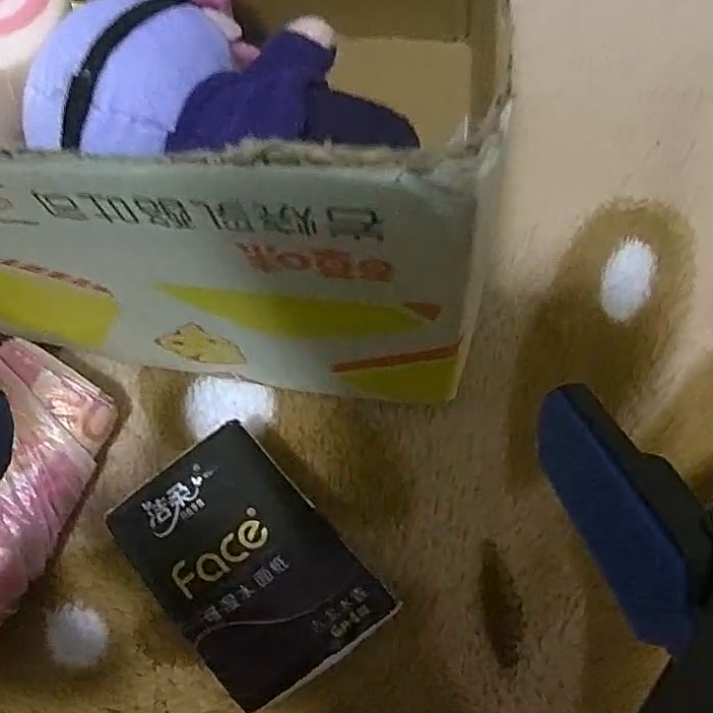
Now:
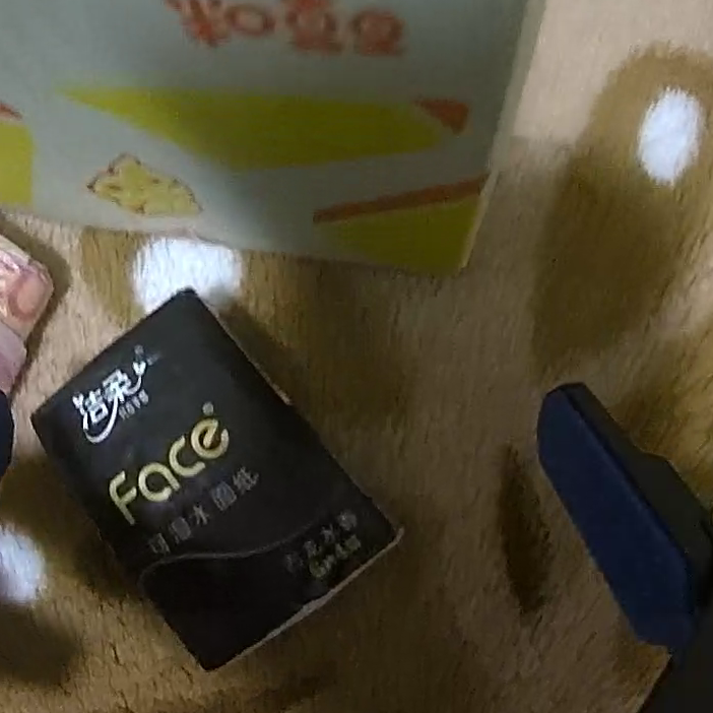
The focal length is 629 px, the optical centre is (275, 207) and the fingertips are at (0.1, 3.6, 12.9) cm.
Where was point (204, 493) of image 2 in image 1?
[248, 575]
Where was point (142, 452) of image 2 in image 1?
[199, 545]
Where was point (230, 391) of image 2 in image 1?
[268, 498]
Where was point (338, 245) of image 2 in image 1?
[351, 387]
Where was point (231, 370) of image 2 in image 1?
[268, 482]
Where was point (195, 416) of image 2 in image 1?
[241, 517]
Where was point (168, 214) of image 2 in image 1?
[218, 362]
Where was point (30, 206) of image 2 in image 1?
[101, 348]
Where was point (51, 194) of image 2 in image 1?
[123, 343]
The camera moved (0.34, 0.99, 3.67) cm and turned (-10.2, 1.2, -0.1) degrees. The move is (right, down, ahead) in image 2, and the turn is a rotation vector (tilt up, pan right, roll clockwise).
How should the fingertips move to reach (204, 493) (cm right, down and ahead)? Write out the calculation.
Same point in image 1: (248, 575)
Lens distortion: too large to triangulate
Estimated depth ≈ 10.4 cm
Right of the camera ≈ -1.3 cm
Down from the camera ≈ 5.1 cm
Offset = (right, down, depth) - fingertips = (-1.3, 5.1, 10.4) - (0.1, 3.6, 12.9) = (-1.4, 1.5, -2.5) cm
Between the fingers? maybe
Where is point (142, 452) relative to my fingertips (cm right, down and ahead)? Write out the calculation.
Same point in image 1: (199, 545)
Lens distortion: large, but it has little effect on this depth
Without the rotation = (199, 545) rotated by (10.2, -1.2, 0.1) degrees = (191, 413)
Disparity in x = 191 - 142 = 49 px
Pixels from centre = 191 - 275 = -84 px
Depth = (focal length * move right - pixels from centre * move ahead) / disparity = (629 * 0.34 - (-84) * 3.67) / 49 = (213.86 - (-308.28)) / 49 = 522.14 / 49 = 10.7 cm
Right of the camera ≈ -2.4 cm
Down from the camera ≈ 4.5 cm
Offset = (right, down, depth) - fingertips = (-2.4, 4.5, 10.7) - (0.1, 3.6, 12.9) = (-2.5, 0.9, -2.2) cm
Between the fingers? maybe
